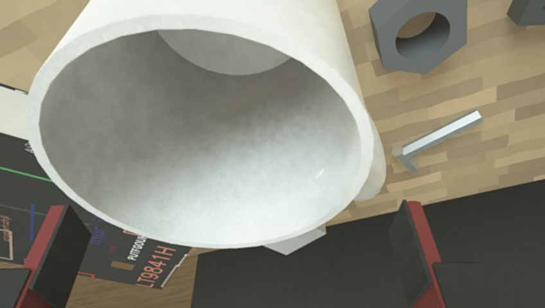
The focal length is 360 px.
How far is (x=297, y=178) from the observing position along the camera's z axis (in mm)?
139

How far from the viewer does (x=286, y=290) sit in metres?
0.644

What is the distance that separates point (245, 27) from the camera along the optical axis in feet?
0.227

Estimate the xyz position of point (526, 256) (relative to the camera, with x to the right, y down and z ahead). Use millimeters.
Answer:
(360, 146, 514)

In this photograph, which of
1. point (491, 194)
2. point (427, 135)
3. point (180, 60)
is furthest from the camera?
point (491, 194)

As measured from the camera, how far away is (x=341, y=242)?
25.79 inches

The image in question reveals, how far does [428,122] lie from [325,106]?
12.2 cm

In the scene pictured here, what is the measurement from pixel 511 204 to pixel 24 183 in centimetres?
63.1

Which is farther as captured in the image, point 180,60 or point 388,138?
point 388,138

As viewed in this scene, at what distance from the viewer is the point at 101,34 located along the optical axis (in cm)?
7.0

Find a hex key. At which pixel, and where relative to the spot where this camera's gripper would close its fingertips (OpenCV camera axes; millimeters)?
(434, 138), offset (117, -32, 108)

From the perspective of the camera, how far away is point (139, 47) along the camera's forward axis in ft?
0.528

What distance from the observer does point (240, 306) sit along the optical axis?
666mm

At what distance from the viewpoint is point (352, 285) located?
0.598 meters

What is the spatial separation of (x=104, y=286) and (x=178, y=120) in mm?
2148

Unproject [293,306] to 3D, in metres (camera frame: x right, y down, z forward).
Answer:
(0.036, 0.262, 0.621)

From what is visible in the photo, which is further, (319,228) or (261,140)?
(319,228)

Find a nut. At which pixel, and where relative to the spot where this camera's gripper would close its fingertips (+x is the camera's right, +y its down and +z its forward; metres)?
[423, 43], offset (0.087, -0.078, 0.055)

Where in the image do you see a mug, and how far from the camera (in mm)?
(206, 119), 173 mm

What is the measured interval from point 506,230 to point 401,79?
0.465 m
